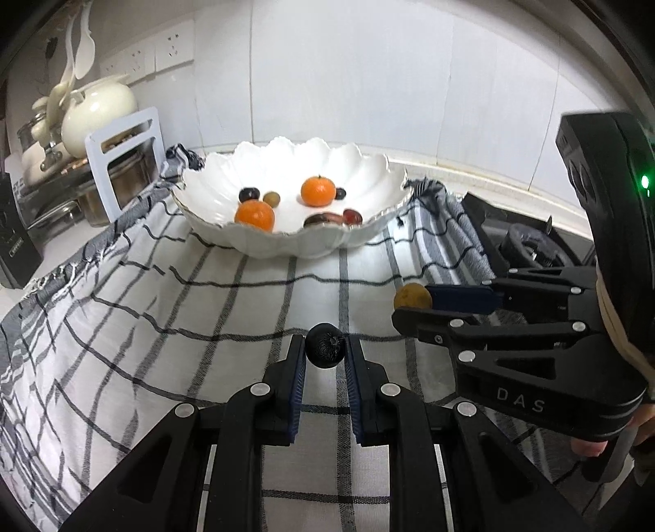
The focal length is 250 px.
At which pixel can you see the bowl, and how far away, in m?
[286,163], 0.376 m

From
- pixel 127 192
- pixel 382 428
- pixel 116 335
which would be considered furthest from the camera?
pixel 127 192

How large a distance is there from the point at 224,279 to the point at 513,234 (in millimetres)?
333

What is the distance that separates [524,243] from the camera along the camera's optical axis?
9.47 inches

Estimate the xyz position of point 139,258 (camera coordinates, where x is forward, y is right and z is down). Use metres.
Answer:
(0.252, -0.230, -0.024)

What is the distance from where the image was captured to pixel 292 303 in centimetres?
21.5

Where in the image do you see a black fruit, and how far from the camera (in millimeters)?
(326,345), 117 millimeters

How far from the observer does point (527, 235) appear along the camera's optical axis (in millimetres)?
250

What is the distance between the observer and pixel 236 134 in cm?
38.7

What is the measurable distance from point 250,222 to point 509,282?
0.237 meters

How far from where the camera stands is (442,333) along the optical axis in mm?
116

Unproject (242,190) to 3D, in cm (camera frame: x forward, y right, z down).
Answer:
(31.2, -11.0, -11.8)

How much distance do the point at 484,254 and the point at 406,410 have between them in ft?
0.725

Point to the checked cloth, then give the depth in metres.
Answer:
(143, 310), 0.200 metres

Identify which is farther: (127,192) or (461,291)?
(127,192)

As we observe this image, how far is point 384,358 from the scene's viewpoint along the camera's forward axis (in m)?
0.184

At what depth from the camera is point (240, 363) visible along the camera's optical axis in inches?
6.91

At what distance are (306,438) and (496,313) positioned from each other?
0.599ft

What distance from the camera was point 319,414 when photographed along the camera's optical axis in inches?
5.99

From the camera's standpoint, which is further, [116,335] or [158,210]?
[158,210]
